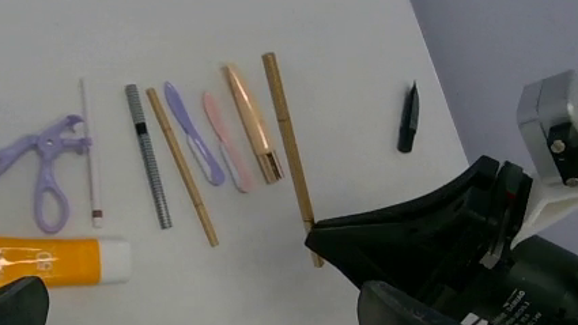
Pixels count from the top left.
Hit the tan pencil seen at x=150, y=91 sideways toward the farthest side edge of the frame. Which way is that, right or left?
(1) right
(2) left
Answer: (1) right
Would the white pencil seen at x=86, y=117 be cut away before the middle if you cropped the photo bit by bit from its right side?
(1) yes
(2) no
Answer: (2) no
